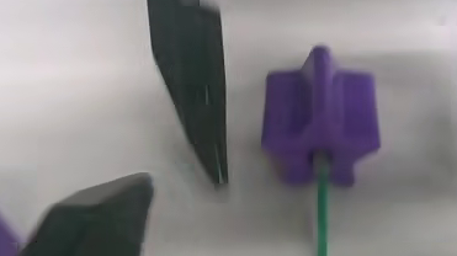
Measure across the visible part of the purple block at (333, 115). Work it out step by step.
Actual span ~ 3.1 cm
Opposite edges: (265, 114), (376, 116)
Apparent span = sqrt((376 - 265)**2 + (116 - 114)**2) = 111 px
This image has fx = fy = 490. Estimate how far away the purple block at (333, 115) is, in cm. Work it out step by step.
Depth = focal length * actual span / apparent span = 490 * 3.1 / 111 = 13.7 cm
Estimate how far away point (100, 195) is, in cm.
8.5
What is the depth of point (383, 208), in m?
0.14
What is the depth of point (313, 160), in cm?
13.7
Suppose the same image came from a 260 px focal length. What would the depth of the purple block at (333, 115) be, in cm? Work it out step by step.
Depth = focal length * actual span / apparent span = 260 * 3.1 / 111 = 7.3 cm
